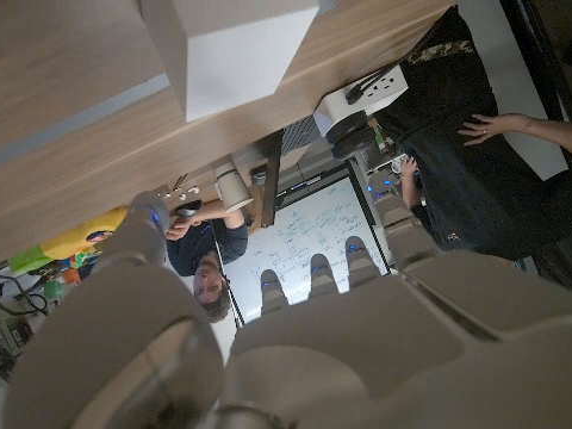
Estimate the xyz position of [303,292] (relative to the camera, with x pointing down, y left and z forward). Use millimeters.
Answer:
(551, -122, 2017)

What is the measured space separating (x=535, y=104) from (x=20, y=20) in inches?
69.63

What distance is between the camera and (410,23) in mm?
369

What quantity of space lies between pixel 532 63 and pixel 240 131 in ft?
4.482

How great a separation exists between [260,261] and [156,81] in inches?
71.02

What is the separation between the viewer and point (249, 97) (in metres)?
0.174

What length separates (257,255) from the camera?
6.444 ft

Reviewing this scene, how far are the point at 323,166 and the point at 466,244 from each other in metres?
1.091

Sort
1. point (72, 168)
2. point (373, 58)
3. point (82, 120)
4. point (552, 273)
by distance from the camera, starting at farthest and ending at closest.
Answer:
1. point (552, 273)
2. point (373, 58)
3. point (72, 168)
4. point (82, 120)

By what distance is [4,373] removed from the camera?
649 millimetres

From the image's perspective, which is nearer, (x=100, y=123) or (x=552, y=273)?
(x=100, y=123)

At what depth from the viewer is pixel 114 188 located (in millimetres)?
375

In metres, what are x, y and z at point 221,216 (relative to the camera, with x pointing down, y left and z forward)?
(0.009, 0.295, 1.159)

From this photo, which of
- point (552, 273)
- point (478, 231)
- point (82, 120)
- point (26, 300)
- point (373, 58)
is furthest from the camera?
point (552, 273)

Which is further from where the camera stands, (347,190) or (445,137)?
(347,190)

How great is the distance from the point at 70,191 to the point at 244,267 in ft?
5.506

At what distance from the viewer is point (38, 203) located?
29.8 centimetres

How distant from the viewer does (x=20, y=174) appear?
23.0cm

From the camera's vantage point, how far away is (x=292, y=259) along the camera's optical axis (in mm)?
2010

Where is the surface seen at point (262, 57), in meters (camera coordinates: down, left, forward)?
(-0.075, 0.013, 0.142)

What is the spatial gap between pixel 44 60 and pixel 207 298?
1.260m

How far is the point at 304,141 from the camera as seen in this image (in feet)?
2.786

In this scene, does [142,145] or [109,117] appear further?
[142,145]
